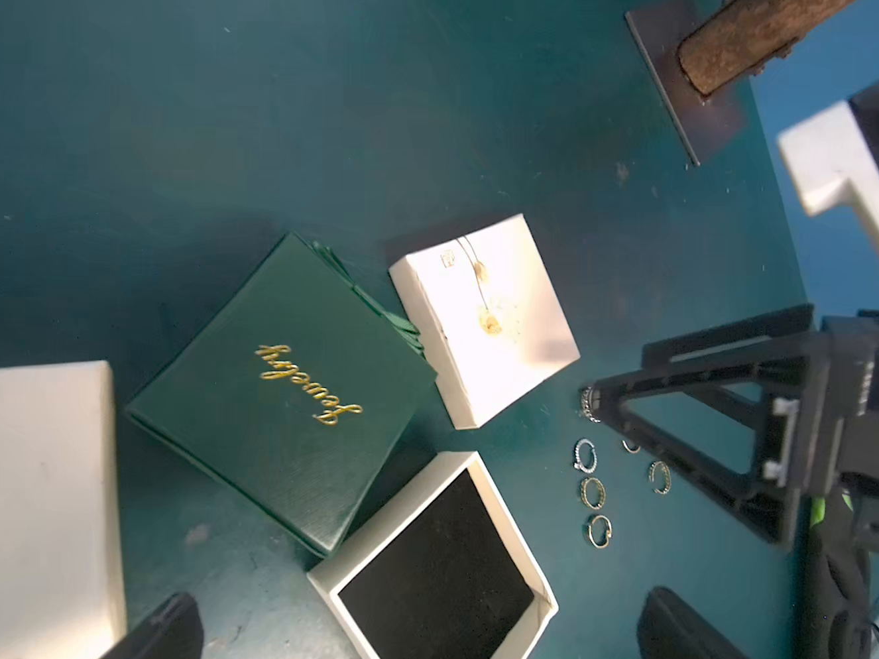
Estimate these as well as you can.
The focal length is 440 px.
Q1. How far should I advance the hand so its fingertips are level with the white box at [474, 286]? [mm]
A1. 151 mm

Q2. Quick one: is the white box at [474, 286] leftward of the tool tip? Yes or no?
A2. no

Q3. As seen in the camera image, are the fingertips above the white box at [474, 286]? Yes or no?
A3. no

